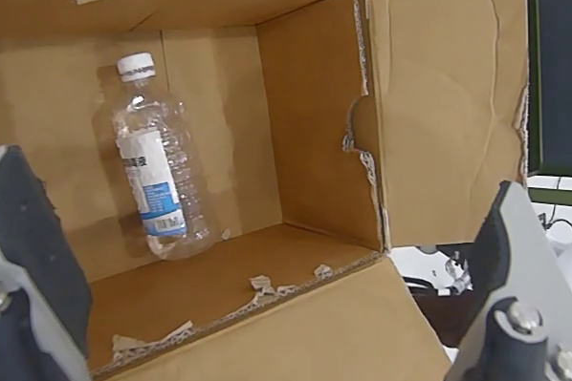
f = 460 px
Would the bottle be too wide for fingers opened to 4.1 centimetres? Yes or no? Yes.
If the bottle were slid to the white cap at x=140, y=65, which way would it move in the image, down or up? Up.
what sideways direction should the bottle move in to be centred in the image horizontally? Right.
